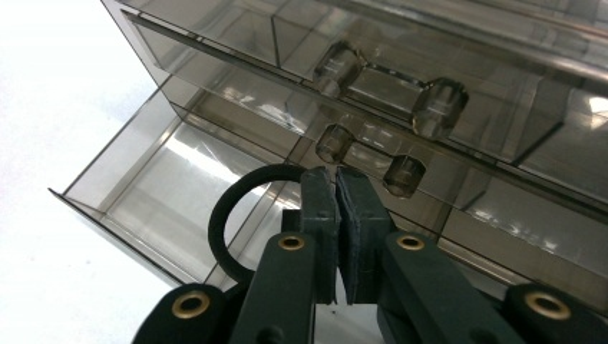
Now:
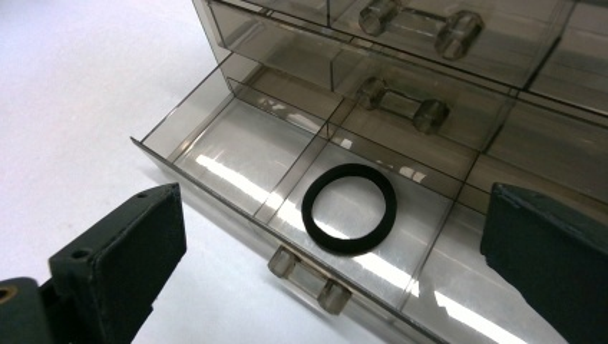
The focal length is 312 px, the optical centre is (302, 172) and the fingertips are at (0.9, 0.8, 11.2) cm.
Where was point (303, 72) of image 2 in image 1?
[253, 105]
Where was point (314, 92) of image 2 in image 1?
[268, 123]
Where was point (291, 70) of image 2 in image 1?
[239, 102]
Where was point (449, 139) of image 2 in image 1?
[423, 192]
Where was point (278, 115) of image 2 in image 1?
[231, 143]
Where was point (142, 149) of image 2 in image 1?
[66, 203]
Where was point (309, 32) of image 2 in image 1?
[249, 65]
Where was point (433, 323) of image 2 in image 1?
out of view
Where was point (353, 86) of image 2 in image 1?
[312, 129]
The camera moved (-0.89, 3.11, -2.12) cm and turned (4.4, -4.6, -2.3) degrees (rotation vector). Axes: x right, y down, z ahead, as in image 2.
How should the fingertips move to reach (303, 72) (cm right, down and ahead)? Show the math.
Match in image 1: (253, 105)
Lens distortion: small
Without the rotation = (253, 105) rotated by (-4.4, 4.6, 2.3) degrees = (281, 129)
Parallax in y = 129 - 72 = 57 px
Pixels from centre = 129 - 172 = -43 px
Depth = (focal length * move down - pixels from centre * move ahead) / parallax = (312 * 3.11 - (-43) * (-2.12)) / 57 = (970.32 - 91.16) / 57 = 879.16 / 57 = 15.4 cm
Right of the camera = (x - centre x) * depth / focal length = (303 - 302) * 15.4 / 312 = 0.0 cm
Down from the camera = (y - centre y) * depth / focal length = (72 - 172) * 15.4 / 312 = -4.9 cm
Offset = (right, down, depth) - fingertips = (0.0, -4.9, 15.4) - (0.9, 0.8, 11.2) = (-0.9, -5.7, 4.2) cm
Between the fingers? no
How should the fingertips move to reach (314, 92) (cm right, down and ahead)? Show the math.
Match in image 1: (268, 123)
Lens distortion: small
Without the rotation = (268, 123) rotated by (-4.4, 4.6, 2.3) degrees = (295, 147)
Parallax in y = 147 - 92 = 55 px
Pixels from centre = 147 - 172 = -25 px
Depth = (focal length * move down - pixels from centre * move ahead) / parallax = (312 * 3.11 - (-25) * (-2.12)) / 55 = (970.32 - 53) / 55 = 917.32 / 55 = 16.7 cm
Right of the camera = (x - centre x) * depth / focal length = (314 - 302) * 16.7 / 312 = 0.6 cm
Down from the camera = (y - centre y) * depth / focal length = (92 - 172) * 16.7 / 312 = -4.3 cm
Offset = (right, down, depth) - fingertips = (0.6, -4.3, 16.7) - (0.9, 0.8, 11.2) = (-0.3, -5.1, 5.5) cm
Between the fingers? no
